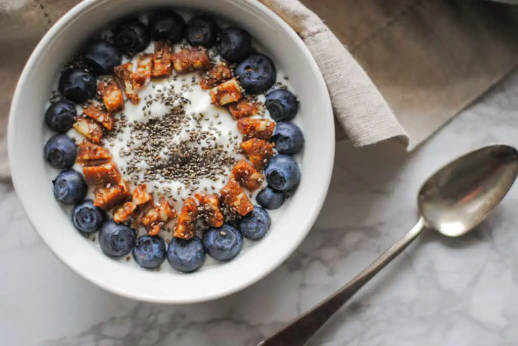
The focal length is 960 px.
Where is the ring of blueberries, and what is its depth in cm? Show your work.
Pixel: (249, 81)
Opposite edges: (172, 266), (174, 12)
Size in the image = sqrt((174 - 172)**2 + (266 - 12)**2) = 254 px
Actual size ~ 10.8 cm
Distance = focal length * actual size / size in the image = 960 * 10.8 / 254 = 40.8 cm
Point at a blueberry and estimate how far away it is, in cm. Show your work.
Pixel: (256, 73)
Opposite edges: (239, 81), (274, 65)
Size in the image = sqrt((274 - 239)**2 + (81 - 65)**2) = 38 px
Actual size ~ 1.6 cm
Distance = focal length * actual size / size in the image = 960 * 1.6 / 38 = 40.4 cm
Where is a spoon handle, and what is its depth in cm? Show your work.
Pixel: (338, 298)
Opposite edges: (259, 344), (424, 226)
Size in the image = sqrt((424 - 259)**2 + (344 - 226)**2) = 203 px
Actual size ~ 9.2 cm
Distance = focal length * actual size / size in the image = 960 * 9.2 / 203 = 43.5 cm
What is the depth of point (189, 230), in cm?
40.0
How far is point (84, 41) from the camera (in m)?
0.408
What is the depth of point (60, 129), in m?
0.403
